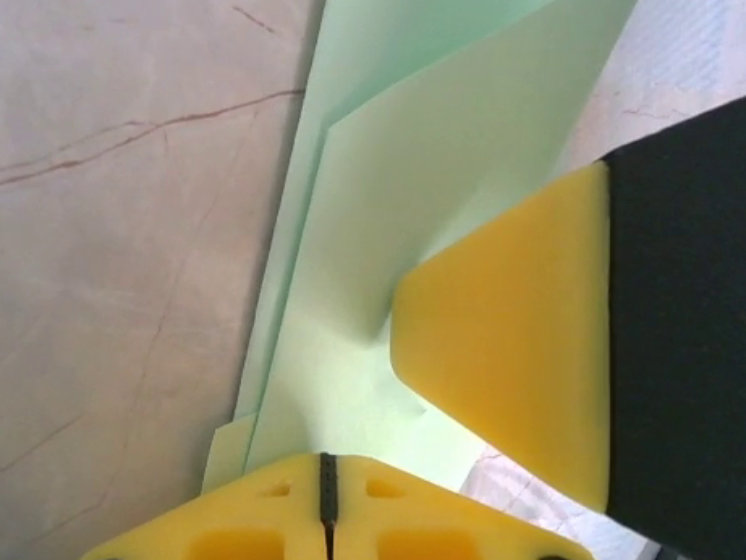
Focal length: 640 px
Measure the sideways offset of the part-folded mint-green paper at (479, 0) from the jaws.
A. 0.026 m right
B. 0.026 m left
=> A
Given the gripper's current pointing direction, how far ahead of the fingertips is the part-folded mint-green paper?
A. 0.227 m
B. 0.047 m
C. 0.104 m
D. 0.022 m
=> B
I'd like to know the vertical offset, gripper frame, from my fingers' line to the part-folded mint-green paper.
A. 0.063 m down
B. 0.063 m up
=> B
